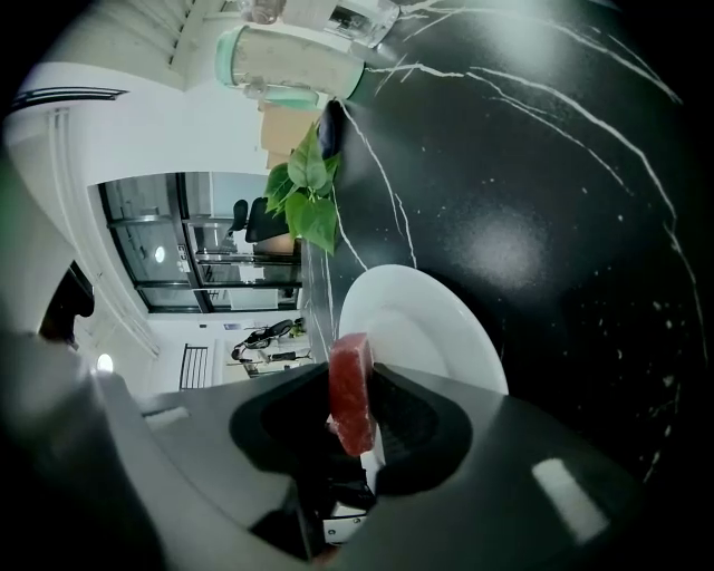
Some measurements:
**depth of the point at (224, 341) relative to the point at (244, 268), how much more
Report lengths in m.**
1.01

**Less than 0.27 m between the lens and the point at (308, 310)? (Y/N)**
N.

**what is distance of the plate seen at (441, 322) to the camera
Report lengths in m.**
0.08

